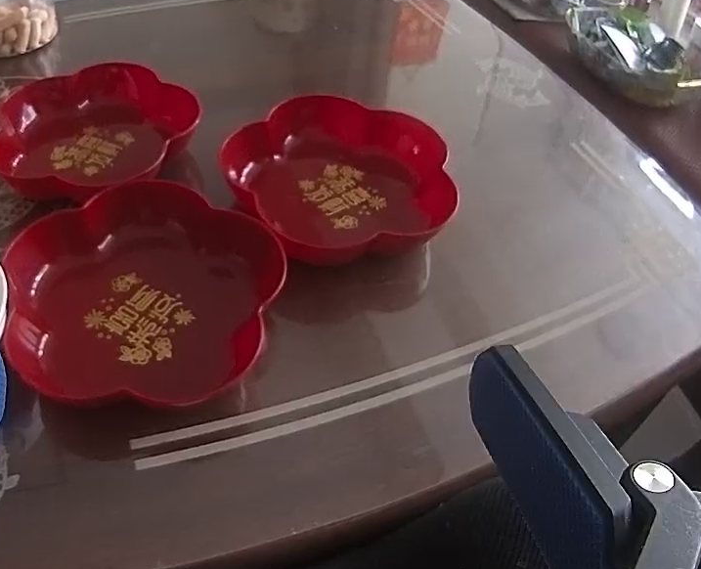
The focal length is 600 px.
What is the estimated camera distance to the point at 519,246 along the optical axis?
0.464 metres

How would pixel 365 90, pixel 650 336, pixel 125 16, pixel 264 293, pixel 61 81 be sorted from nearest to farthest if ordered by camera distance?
pixel 264 293 → pixel 650 336 → pixel 61 81 → pixel 365 90 → pixel 125 16

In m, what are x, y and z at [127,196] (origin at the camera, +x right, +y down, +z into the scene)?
(-0.155, -0.059, 0.397)

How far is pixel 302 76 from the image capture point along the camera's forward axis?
0.591 metres

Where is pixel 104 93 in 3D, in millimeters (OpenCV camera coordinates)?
(-221, -171, 493)

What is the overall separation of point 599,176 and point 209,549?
46.0cm

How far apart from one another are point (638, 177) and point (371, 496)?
0.411 metres

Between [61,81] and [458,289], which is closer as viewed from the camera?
[458,289]

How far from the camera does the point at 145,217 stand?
40.5 cm

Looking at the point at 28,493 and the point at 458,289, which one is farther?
the point at 458,289

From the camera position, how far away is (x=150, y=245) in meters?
0.404

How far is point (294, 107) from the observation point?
487mm

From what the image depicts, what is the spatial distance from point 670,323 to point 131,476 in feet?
1.292

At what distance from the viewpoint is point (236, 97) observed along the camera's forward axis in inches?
21.82

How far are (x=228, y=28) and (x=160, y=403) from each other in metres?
0.500

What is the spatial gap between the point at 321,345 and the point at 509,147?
0.951ft

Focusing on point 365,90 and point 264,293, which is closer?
point 264,293

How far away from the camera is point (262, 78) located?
1.904 feet

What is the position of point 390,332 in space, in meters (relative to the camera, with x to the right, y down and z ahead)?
(0.027, 0.032, 0.396)

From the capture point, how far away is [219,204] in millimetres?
453

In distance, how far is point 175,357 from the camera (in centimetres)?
35.3

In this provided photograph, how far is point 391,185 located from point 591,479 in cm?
41.4

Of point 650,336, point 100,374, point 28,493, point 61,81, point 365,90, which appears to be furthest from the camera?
point 365,90
